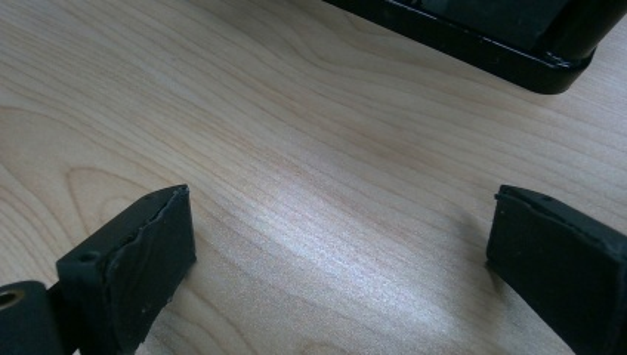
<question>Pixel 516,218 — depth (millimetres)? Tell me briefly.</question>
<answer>Pixel 516,218 is at a depth of 75 millimetres.</answer>
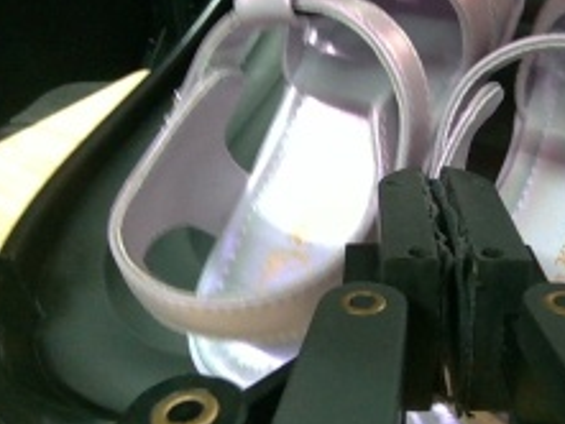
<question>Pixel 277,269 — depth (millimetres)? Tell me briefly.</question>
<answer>Pixel 277,269 is at a depth of 165 millimetres.</answer>
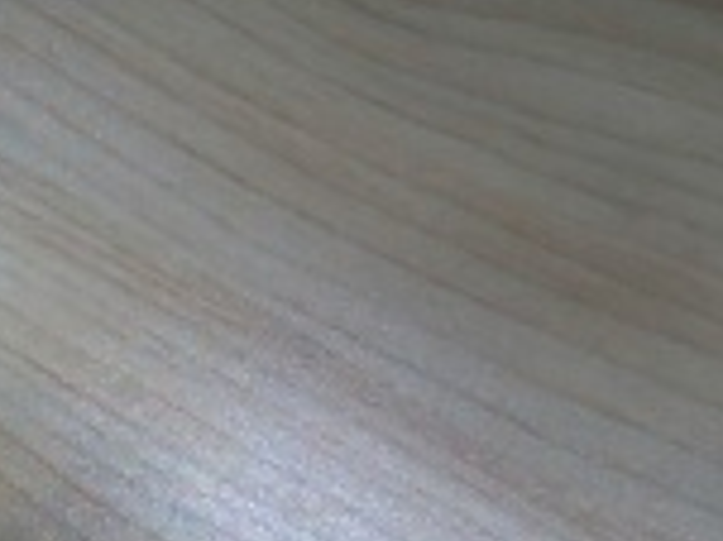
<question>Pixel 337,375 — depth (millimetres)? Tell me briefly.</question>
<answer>Pixel 337,375 is at a depth of 109 millimetres.</answer>
